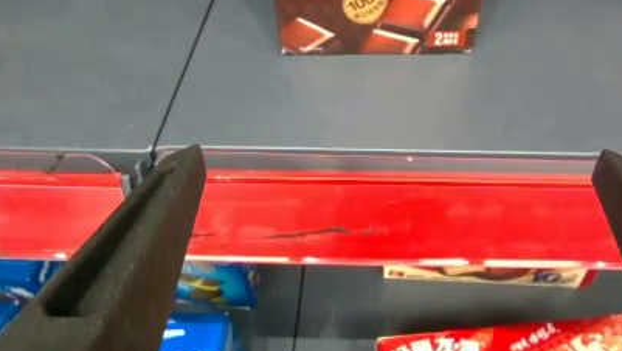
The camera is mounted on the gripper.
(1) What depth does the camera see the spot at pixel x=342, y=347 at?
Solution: Estimated at 582mm.
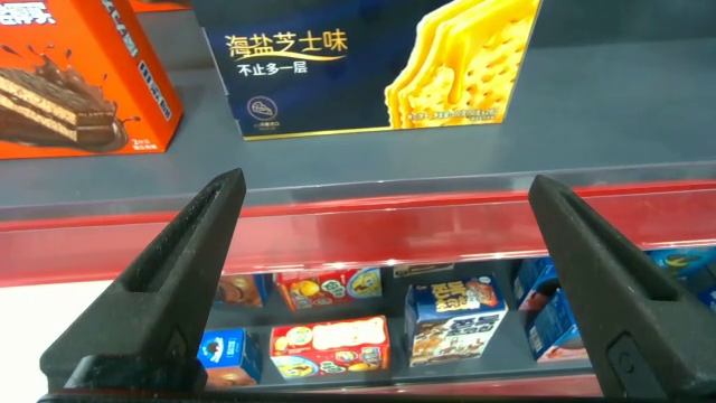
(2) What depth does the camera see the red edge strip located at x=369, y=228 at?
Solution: Estimated at 231mm.
